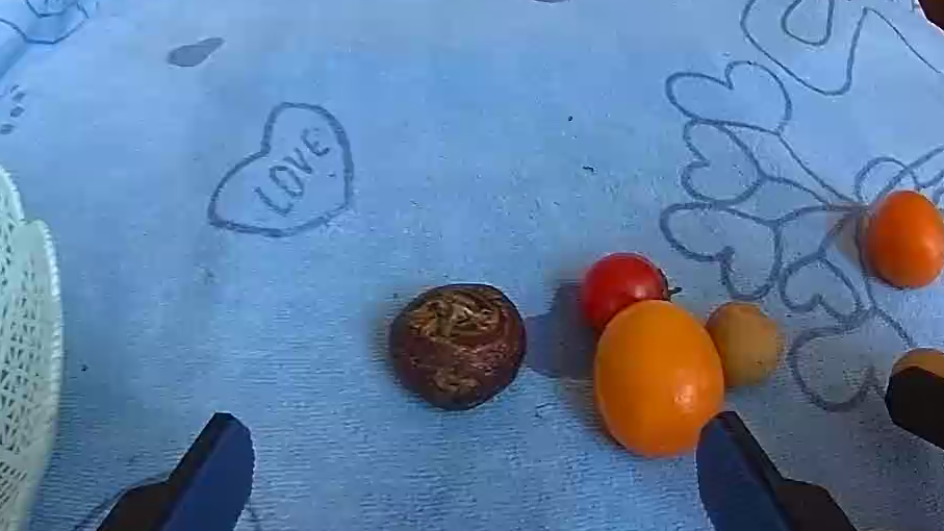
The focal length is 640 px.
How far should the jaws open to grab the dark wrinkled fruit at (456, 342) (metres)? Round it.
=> Best guess: 0.04 m.
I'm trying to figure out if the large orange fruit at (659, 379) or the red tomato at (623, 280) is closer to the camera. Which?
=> The large orange fruit is closer.
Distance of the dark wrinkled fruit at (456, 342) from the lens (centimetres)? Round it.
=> About 18 cm.
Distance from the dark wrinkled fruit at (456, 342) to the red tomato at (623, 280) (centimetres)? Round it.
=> About 6 cm, straight-line.
